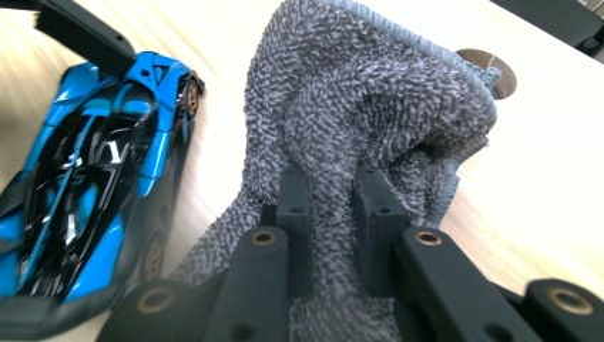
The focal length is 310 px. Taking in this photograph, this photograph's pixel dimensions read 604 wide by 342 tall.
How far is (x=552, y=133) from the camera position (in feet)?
0.631

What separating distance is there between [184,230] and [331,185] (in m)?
0.096

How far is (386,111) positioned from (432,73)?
15 mm

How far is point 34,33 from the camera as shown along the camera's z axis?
0.681 feet

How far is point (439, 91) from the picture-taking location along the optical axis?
79mm

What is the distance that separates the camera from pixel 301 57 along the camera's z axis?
89 mm

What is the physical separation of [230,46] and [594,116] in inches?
9.71

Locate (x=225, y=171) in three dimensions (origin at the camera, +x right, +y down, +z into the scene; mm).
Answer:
(-40, 0, 166)

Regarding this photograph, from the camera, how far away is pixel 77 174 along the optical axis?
12.3cm

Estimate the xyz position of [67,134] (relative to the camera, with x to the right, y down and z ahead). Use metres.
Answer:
(-0.100, -0.016, 0.131)

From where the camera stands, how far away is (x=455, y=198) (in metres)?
0.166

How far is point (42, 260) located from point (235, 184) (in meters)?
0.083

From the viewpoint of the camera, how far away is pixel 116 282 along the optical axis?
4.27 inches

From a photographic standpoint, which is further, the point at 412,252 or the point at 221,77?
the point at 221,77

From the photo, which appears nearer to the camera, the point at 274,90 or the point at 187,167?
the point at 274,90

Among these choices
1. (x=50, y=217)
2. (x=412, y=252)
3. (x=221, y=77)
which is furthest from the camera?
(x=221, y=77)

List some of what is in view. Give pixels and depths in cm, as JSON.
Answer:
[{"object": "grey cloth", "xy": [363, 107], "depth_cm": 8.3}]

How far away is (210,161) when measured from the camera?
0.168m
